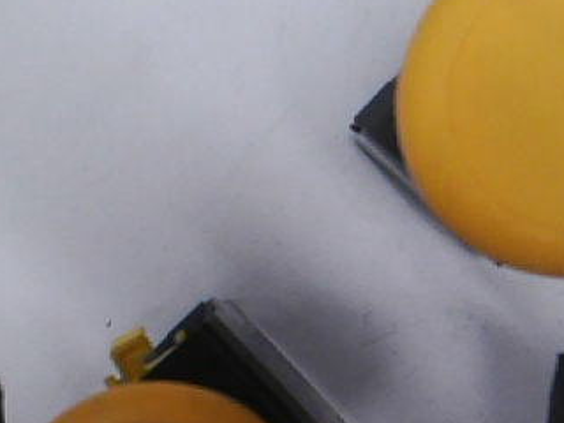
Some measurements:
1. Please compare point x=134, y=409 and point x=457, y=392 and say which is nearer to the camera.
point x=134, y=409
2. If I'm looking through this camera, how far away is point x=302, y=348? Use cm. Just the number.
16.8
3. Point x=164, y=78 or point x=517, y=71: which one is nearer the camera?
point x=517, y=71
